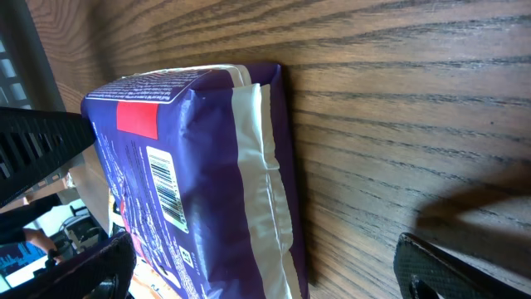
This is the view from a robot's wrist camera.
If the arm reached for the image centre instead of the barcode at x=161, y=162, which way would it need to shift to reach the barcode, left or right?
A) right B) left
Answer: B
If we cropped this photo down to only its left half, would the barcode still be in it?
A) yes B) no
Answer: A
